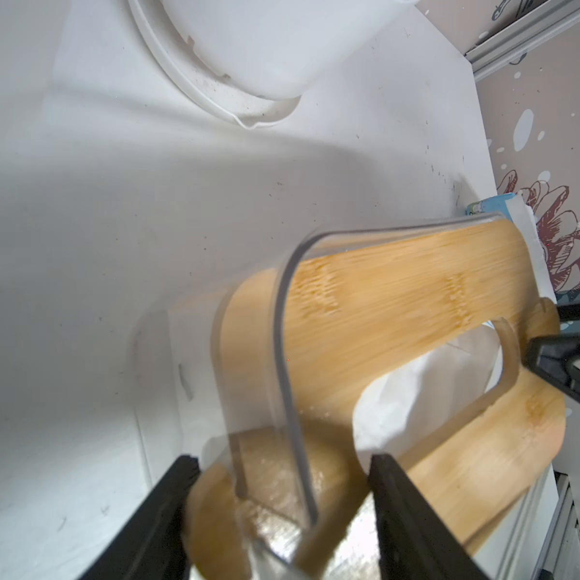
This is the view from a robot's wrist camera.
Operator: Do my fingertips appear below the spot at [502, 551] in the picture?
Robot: No.
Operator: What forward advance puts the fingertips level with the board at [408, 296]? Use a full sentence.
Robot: The approach depth from the fingertips to the board at [408, 296] is about 3.5 cm.
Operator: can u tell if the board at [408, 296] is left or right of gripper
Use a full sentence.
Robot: Compared with the jaws, the board at [408, 296] is off to the right.
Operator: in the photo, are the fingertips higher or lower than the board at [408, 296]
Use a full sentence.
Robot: In the photo, the fingertips appear lower than the board at [408, 296].
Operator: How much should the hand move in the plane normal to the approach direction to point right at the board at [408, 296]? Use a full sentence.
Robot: To line the gripper up with the board at [408, 296] in its own frame, it should move 4.1 cm right and 3.4 cm up.
